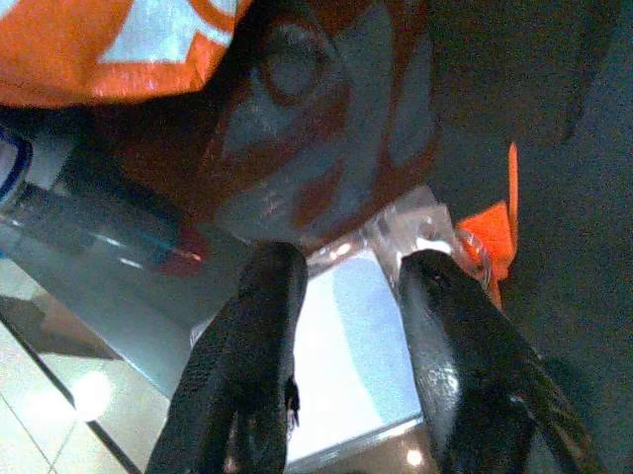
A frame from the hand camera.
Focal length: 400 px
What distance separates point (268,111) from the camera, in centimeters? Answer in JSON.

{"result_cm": 20}

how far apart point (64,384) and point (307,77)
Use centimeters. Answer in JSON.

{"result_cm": 99}

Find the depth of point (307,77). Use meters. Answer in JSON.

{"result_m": 0.19}

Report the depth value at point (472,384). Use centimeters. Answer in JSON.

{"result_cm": 6}

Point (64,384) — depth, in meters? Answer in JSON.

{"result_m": 0.90}

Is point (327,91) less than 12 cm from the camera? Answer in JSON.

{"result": false}

